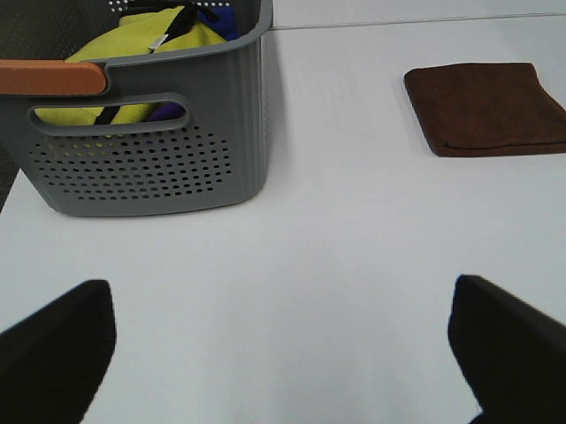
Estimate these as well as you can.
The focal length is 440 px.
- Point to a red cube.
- I don't see any red cube in this image.
